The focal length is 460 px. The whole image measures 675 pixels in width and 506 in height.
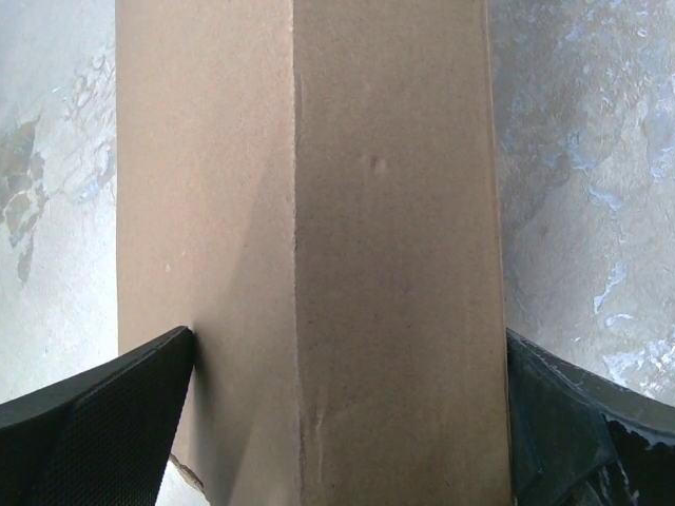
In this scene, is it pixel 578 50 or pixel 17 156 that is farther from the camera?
pixel 17 156

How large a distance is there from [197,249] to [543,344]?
0.16 m

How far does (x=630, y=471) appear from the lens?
6.8cm

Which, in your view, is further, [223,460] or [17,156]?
[17,156]

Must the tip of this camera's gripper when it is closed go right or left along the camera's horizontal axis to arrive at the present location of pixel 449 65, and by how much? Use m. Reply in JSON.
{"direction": "right", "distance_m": 0.024}

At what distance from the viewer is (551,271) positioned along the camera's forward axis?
207 millimetres

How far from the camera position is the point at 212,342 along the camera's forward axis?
0.13 metres

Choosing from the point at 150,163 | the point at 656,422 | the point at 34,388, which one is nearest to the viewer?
the point at 656,422

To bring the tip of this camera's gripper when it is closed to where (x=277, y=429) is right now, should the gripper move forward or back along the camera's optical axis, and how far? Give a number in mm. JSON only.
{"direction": "back", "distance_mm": 50}

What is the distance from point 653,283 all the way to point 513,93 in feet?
0.36

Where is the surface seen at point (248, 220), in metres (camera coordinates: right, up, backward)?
(-0.021, 0.008, -0.111)

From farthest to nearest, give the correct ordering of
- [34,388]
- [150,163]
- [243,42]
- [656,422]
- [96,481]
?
[34,388], [150,163], [243,42], [96,481], [656,422]

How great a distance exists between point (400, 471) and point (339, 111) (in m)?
0.08

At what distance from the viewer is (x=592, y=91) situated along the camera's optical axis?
204 mm

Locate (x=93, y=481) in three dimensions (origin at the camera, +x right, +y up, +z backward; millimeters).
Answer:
(-49, -46, -93)

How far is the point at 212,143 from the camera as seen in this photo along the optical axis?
131 mm

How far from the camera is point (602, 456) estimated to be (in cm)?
7.6

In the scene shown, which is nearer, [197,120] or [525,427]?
[525,427]

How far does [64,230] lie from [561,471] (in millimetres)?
337

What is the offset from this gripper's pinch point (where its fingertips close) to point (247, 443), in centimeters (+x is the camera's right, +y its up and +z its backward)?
(-2.4, -2.1, 3.7)

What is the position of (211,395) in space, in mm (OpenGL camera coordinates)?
(-36, -41, -131)

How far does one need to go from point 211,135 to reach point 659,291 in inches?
7.59

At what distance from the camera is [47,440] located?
0.08m

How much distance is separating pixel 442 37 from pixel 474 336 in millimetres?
70

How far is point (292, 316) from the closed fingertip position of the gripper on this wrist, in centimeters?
5.7

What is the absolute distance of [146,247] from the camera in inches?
7.53

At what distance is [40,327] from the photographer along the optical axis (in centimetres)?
32.9
